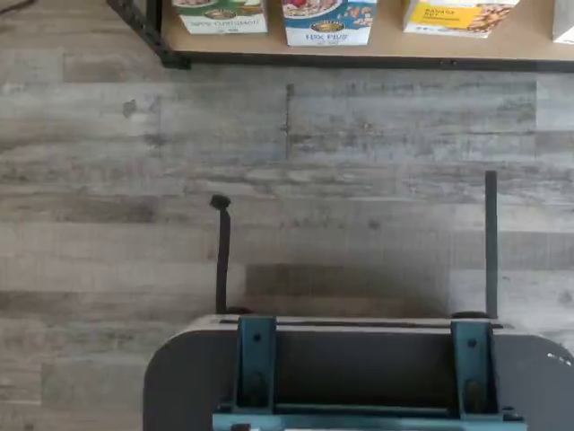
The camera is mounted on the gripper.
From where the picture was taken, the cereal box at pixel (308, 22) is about 77.3 centimeters away.
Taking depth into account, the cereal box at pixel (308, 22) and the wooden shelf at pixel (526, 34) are 34.8 centimeters apart.
